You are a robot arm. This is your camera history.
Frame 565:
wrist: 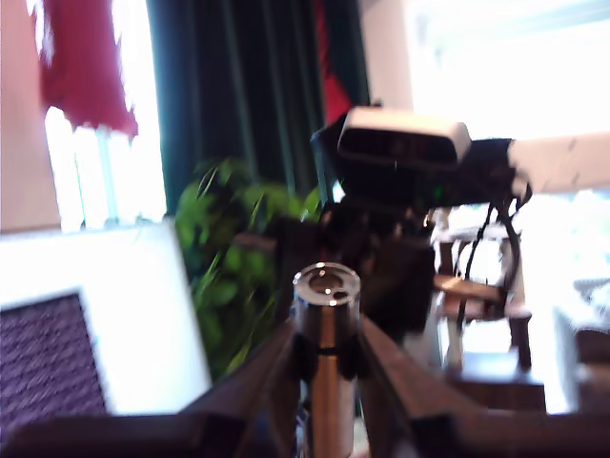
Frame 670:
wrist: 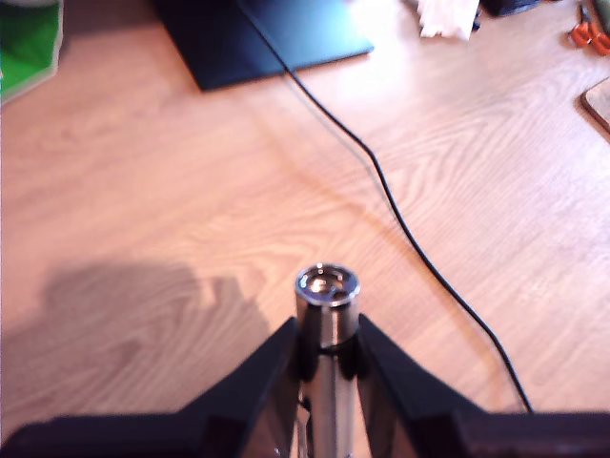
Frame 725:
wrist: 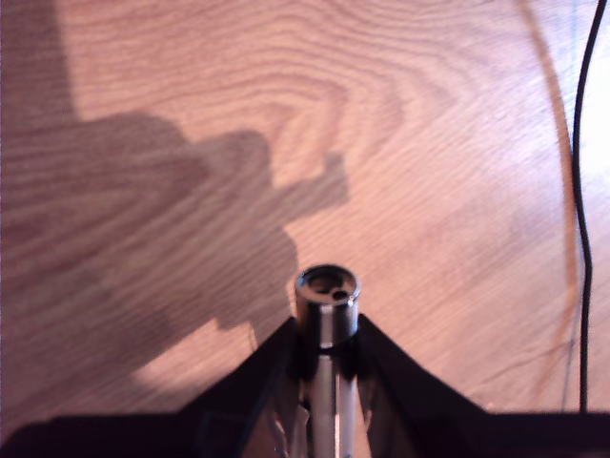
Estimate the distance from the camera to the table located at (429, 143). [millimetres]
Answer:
Around 190 millimeters.
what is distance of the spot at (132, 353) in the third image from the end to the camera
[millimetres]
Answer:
Around 525 millimeters.
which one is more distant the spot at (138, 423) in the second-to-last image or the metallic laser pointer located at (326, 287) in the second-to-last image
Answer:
The metallic laser pointer located at (326, 287) in the second-to-last image.
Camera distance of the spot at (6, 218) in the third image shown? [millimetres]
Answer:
Around 121 millimeters.
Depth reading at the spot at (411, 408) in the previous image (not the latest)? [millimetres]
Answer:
Around 80 millimeters.
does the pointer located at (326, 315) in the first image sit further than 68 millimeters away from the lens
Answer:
Yes.
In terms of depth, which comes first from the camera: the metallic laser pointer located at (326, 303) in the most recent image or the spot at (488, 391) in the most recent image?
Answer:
The metallic laser pointer located at (326, 303) in the most recent image.
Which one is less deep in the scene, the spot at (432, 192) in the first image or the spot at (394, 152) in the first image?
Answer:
The spot at (394, 152) in the first image.
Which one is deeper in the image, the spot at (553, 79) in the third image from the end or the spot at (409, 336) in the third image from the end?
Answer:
The spot at (553, 79) in the third image from the end.
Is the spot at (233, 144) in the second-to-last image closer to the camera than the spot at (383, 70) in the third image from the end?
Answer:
Yes.
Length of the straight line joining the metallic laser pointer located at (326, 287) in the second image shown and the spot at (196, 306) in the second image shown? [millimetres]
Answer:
Around 197 millimeters.
